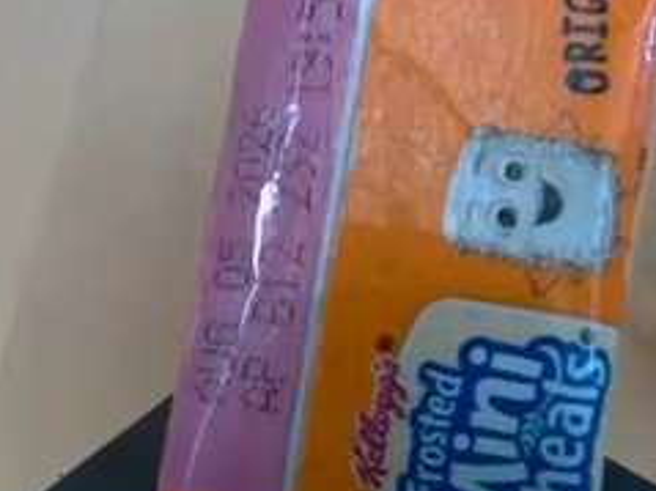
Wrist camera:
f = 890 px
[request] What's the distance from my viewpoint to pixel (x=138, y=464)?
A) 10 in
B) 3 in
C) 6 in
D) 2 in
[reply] B) 3 in
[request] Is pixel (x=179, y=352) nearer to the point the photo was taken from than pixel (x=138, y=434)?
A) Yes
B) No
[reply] B) No
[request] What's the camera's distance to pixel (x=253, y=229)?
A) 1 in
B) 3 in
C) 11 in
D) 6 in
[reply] B) 3 in
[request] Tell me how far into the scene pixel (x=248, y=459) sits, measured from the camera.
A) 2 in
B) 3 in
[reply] B) 3 in
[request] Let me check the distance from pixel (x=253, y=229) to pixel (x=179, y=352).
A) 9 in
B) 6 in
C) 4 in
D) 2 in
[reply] B) 6 in
